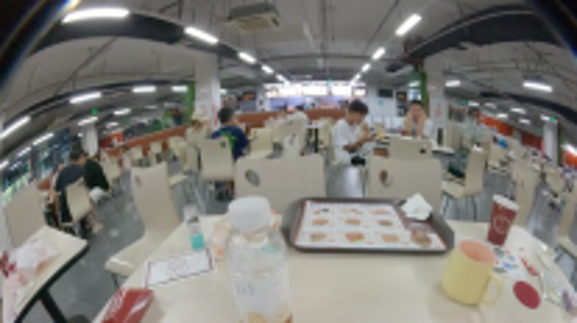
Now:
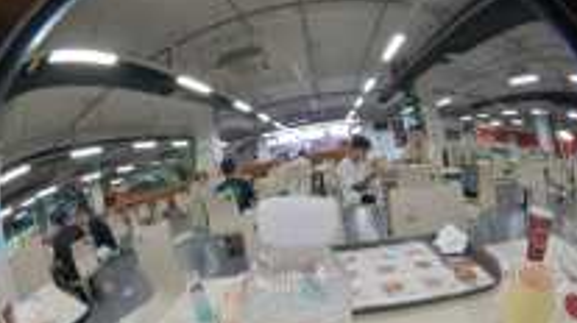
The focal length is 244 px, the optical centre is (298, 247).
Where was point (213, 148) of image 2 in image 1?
[212, 96]
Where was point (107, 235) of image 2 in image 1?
[100, 176]
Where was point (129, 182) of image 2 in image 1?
[125, 124]
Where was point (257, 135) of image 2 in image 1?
[259, 85]
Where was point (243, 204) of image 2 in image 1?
[237, 152]
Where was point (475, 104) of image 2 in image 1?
[484, 93]
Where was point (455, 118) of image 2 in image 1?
[461, 101]
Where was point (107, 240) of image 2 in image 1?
[100, 182]
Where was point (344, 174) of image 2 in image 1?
[338, 134]
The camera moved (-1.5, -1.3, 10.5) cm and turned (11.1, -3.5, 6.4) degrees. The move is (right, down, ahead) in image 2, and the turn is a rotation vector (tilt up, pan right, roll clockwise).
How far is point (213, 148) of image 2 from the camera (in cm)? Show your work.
Same point in image 1: (212, 96)
Lens distortion: too large to triangulate
Depth ≈ 682.5 cm
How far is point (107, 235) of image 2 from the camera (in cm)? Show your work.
Same point in image 1: (100, 176)
Lens distortion: too large to triangulate
Depth ≈ 269.2 cm
